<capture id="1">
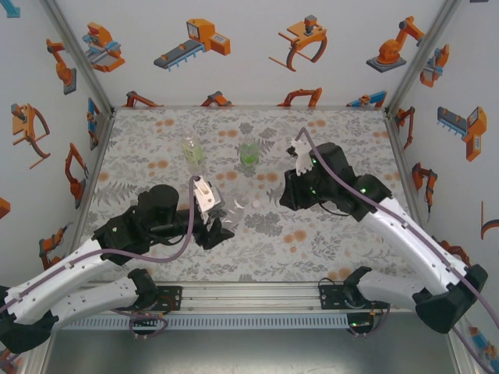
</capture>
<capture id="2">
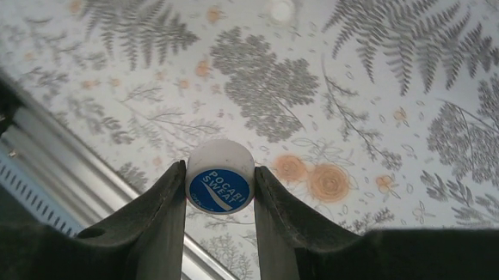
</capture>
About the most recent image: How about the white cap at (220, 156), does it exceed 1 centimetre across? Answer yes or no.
Yes.
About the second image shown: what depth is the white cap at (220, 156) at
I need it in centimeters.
13.4
